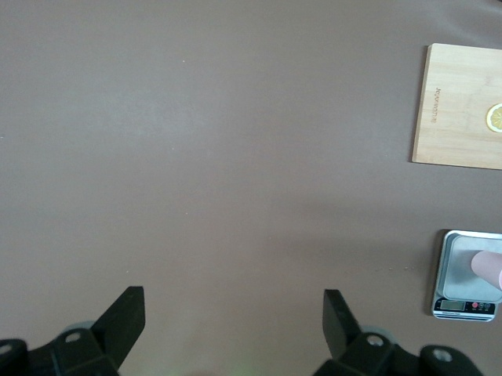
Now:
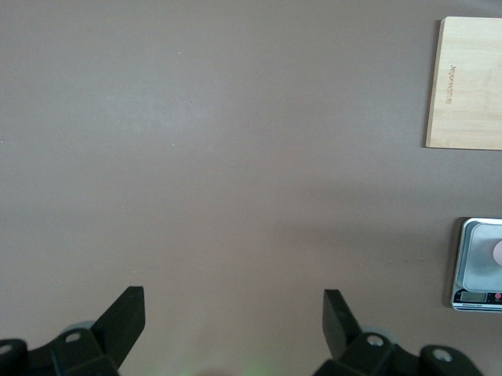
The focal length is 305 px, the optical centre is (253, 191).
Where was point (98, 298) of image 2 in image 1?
[89, 297]
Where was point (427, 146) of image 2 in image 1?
[413, 161]
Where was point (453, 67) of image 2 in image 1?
[438, 89]
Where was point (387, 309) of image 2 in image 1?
[372, 316]
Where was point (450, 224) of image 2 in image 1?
[432, 235]
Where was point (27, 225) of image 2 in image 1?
[22, 221]
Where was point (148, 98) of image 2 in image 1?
[151, 102]
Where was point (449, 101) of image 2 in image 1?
[434, 120]
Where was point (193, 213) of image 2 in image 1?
[188, 216]
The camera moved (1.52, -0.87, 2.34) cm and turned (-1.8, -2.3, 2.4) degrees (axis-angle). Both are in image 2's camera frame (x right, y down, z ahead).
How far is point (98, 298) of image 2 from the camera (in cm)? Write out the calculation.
Match in image 1: (89, 297)
Lens distortion: small
Corrected for the turn = (89, 297) rotated by (1.8, 2.3, -2.4) degrees = (110, 291)
Parallax in x = 110 - 98 = 12 px
Pixels from centre = 110 - 253 = -143 px
Depth = (focal length * move right - pixels from centre * move ahead) / parallax = (305 * 1.52 - (-143) * 2.34) / 12 = (463.6 - (-334.62)) / 12 = 798.22 / 12 = 66.5 cm
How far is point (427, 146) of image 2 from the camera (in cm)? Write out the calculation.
Match in image 1: (413, 161)
Lens distortion: small
Corrected for the turn = (413, 161) rotated by (1.8, 2.3, -2.4) degrees = (428, 143)
Parallax in y = 143 - 146 = -3 px, too small to triangulate
Depth by eye ~ 60.4 cm
